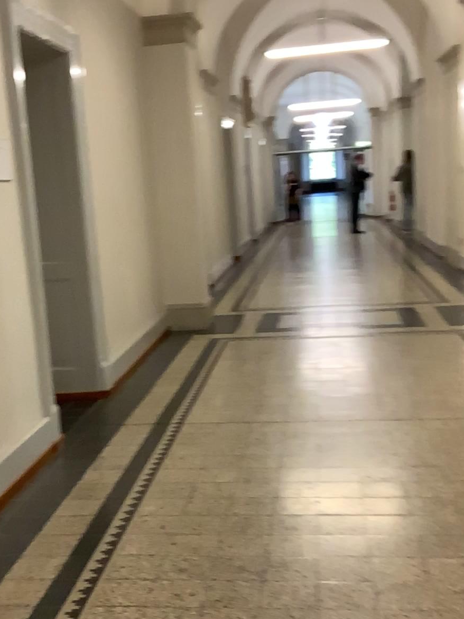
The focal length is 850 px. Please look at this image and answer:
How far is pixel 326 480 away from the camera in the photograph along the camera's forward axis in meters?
4.07

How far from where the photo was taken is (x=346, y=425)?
492cm

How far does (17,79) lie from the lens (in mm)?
4608

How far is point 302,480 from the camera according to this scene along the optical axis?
409 cm

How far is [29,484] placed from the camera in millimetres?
4265

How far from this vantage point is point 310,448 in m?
4.54

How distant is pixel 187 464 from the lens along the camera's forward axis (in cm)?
438

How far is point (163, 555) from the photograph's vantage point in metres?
3.34

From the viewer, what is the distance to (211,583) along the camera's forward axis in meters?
3.10
